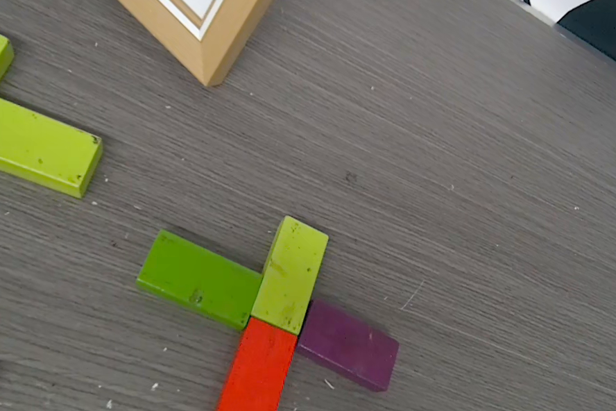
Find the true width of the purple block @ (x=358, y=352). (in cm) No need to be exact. Around 3 cm, I'd say.
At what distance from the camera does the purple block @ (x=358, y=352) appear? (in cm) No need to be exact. The camera is 27 cm from the purple block @ (x=358, y=352).
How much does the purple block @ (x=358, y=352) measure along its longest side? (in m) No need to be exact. About 0.06 m, I think.
